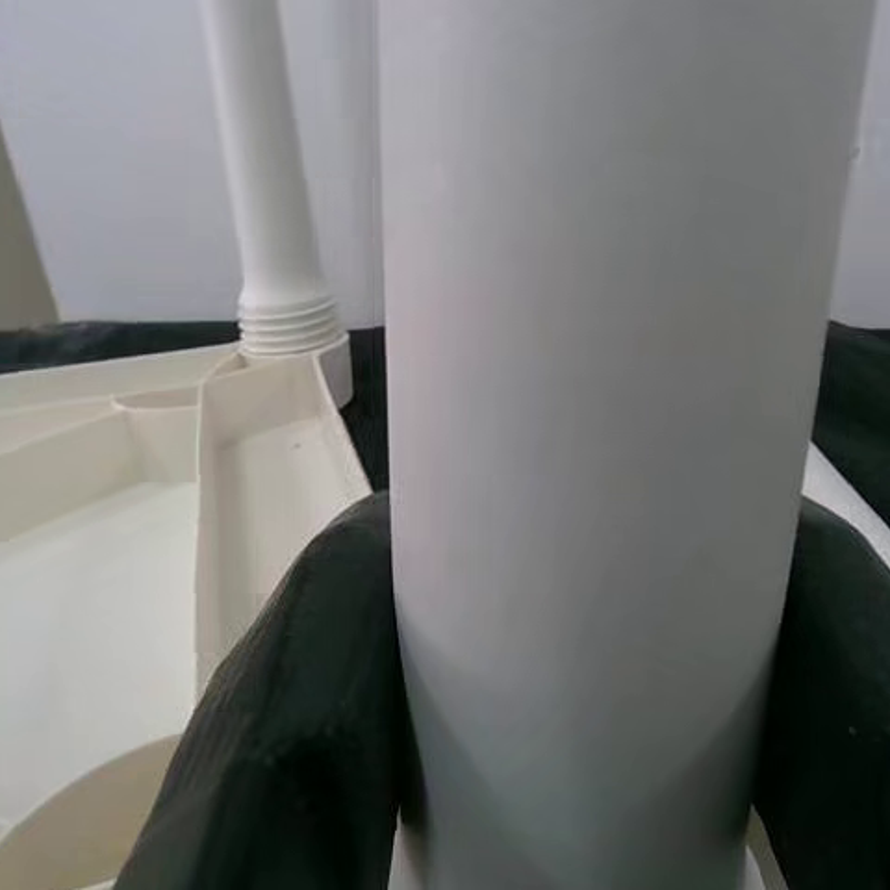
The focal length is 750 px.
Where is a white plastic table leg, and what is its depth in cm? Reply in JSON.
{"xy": [614, 175], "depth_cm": 5.2}
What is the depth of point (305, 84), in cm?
41.8
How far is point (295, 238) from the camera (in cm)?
45.1
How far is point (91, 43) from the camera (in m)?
0.432
